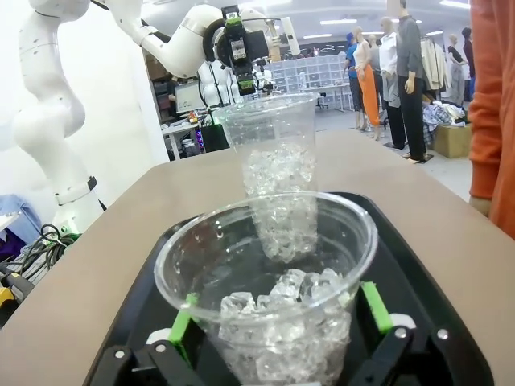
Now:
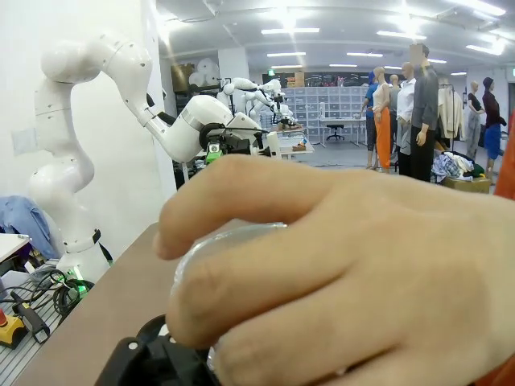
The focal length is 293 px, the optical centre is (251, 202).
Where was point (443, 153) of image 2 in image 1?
[432, 103]
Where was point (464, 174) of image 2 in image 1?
[456, 121]
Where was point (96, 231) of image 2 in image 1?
[91, 178]
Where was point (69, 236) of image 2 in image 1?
[61, 184]
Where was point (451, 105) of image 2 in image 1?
[433, 57]
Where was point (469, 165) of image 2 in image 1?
[459, 111]
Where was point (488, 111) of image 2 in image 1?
[471, 59]
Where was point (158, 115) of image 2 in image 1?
[154, 33]
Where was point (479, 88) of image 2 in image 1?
[459, 40]
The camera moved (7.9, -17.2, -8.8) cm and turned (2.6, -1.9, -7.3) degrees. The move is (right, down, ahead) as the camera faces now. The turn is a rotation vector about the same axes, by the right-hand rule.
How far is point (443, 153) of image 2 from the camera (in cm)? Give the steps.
Match in image 1: (432, 103)
Lens distortion: too large to triangulate
Estimated depth ≈ 291.5 cm
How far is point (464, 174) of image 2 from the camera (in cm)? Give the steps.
Match in image 1: (456, 121)
Lens distortion: too large to triangulate
Estimated depth ≈ 266.4 cm
